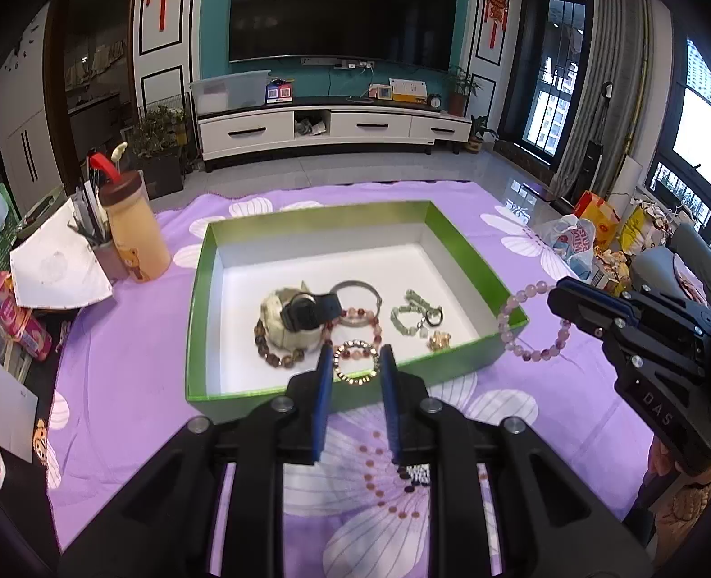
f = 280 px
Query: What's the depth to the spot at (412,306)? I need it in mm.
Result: 307 mm
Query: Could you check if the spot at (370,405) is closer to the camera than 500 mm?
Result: yes
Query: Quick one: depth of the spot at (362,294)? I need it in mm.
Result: 316 mm
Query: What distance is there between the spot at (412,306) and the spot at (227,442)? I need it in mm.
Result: 262 mm
